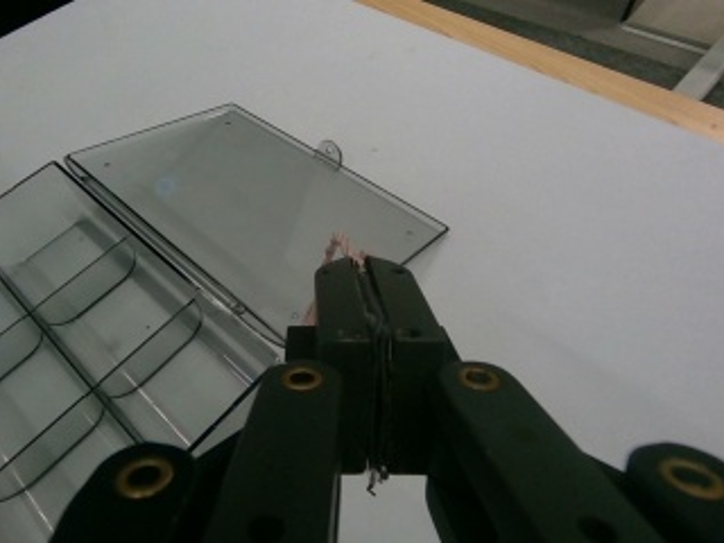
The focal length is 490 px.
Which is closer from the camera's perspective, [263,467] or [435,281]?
[263,467]

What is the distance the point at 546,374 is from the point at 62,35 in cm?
46.6

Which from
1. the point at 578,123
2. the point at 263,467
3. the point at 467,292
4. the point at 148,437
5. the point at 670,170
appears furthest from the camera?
the point at 578,123

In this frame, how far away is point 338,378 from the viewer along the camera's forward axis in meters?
0.071

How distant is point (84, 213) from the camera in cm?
28.7

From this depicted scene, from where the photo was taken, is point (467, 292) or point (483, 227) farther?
point (483, 227)

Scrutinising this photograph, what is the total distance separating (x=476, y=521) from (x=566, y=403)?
0.597 feet

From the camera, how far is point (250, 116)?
33.9 cm

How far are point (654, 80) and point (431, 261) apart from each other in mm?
1414

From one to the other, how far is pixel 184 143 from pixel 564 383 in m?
0.270

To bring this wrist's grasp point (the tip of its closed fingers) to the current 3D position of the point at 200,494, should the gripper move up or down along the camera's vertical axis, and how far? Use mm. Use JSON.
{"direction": "down", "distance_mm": 19}

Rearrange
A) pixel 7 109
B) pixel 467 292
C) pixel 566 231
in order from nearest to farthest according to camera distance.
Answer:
pixel 467 292 < pixel 566 231 < pixel 7 109

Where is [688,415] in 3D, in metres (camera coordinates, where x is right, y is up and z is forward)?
(0.139, -0.061, 0.222)

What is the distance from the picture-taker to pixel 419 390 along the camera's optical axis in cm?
7.9

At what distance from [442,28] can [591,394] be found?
0.311 meters

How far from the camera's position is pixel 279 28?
0.398 metres

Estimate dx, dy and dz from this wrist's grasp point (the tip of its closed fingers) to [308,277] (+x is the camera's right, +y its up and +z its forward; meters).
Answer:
(-0.028, 0.003, 0.152)

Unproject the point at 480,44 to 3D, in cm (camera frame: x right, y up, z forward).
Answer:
(9.4, 18.2, 40.2)

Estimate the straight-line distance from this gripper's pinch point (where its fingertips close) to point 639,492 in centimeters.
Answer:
6.7

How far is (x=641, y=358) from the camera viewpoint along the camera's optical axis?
0.777 feet

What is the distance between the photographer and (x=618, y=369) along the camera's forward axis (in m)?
0.234

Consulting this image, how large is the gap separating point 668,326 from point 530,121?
0.503 feet

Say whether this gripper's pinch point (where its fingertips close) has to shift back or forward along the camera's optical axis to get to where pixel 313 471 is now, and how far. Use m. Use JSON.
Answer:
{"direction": "back", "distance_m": 0.060}

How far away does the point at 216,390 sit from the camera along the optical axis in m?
0.229

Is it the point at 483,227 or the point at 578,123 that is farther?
the point at 578,123

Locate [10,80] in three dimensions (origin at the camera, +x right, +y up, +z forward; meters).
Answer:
(-0.287, 0.157, 0.375)

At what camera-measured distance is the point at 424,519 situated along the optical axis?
0.654 feet
